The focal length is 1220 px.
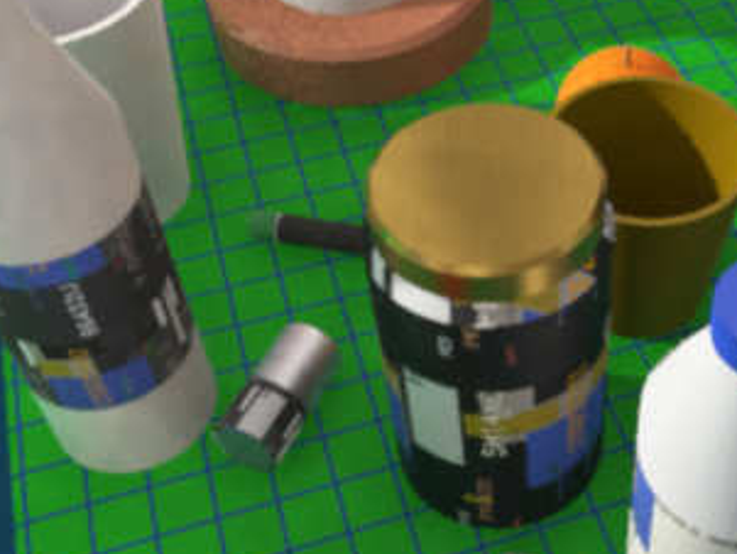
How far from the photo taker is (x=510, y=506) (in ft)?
1.352

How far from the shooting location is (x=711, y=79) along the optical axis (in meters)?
0.573

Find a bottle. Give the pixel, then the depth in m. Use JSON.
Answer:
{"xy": [25, 163], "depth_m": 0.358}

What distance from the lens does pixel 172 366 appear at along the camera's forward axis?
1.446 ft

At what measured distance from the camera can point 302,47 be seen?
0.563m

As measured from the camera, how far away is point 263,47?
57.1 centimetres

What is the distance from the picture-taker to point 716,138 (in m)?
0.455

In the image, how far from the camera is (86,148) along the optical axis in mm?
367
